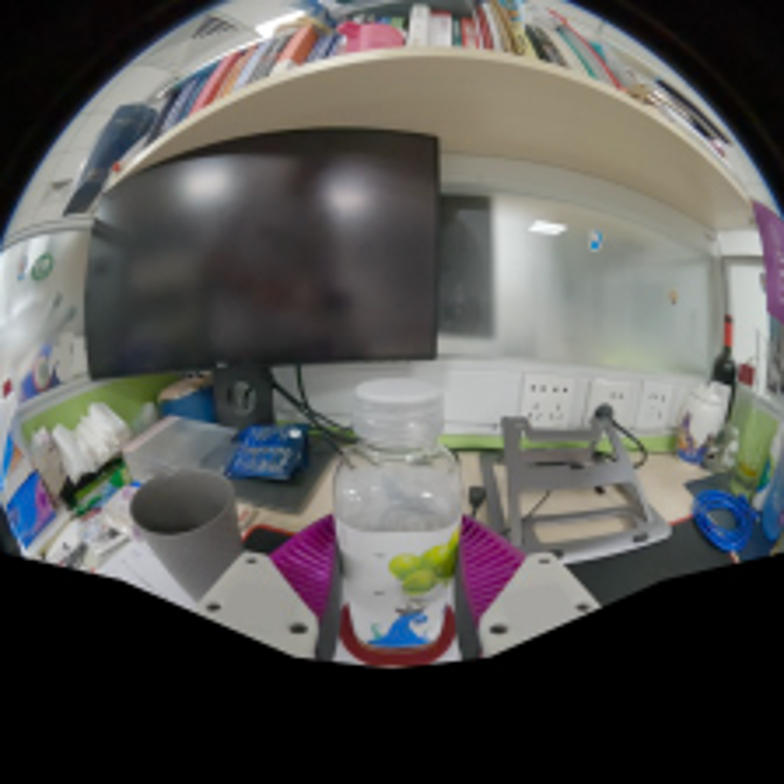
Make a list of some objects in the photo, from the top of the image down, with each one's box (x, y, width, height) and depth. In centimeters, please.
1. black monitor: [84, 130, 354, 248]; 32.1 cm
2. white power socket: [522, 374, 52, 56]; 42.0 cm
3. white power socket: [584, 378, 53, 49]; 39.7 cm
4. gray laptop stand: [500, 416, 172, 148]; 31.9 cm
5. blue package: [224, 424, 84, 56]; 37.2 cm
6. gray cup: [130, 469, 112, 133]; 19.1 cm

